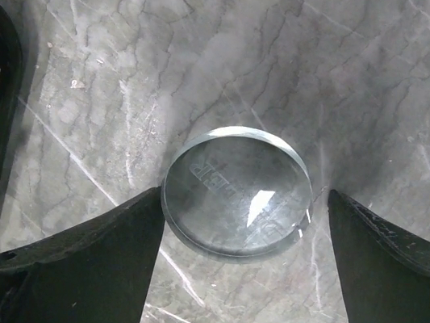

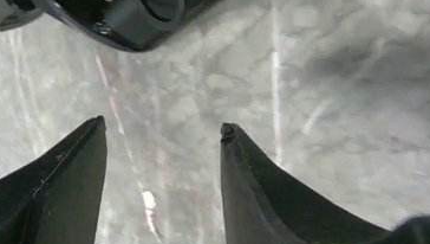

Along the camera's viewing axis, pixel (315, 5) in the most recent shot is 15.1 cm out.
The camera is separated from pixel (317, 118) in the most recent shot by 16.7 cm.
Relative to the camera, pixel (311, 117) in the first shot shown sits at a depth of 13.2 cm.
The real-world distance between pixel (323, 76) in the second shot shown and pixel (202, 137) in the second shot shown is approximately 7.9 cm.
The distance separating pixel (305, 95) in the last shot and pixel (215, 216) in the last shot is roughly 9.1 cm.
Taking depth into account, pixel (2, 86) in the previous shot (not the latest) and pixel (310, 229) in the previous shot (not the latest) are 13.3 cm apart.
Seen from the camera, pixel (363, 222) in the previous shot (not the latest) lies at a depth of 9.8 cm.
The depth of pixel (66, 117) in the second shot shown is 34.9 cm.
